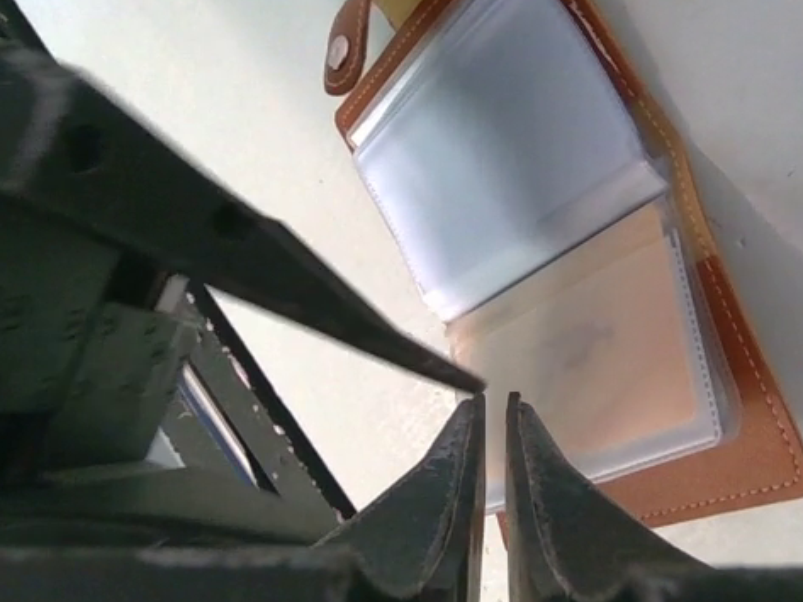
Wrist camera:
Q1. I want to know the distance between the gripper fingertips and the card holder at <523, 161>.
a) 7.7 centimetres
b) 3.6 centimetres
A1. a

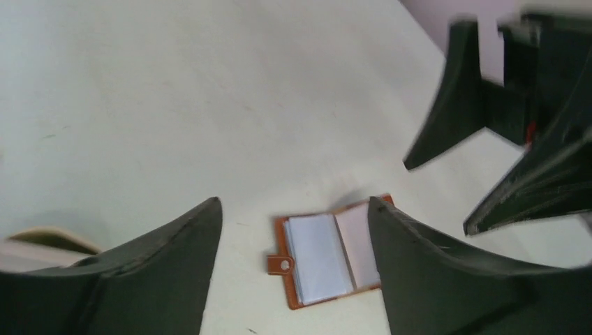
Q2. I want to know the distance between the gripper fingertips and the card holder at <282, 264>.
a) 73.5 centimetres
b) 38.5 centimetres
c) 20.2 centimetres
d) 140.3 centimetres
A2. c

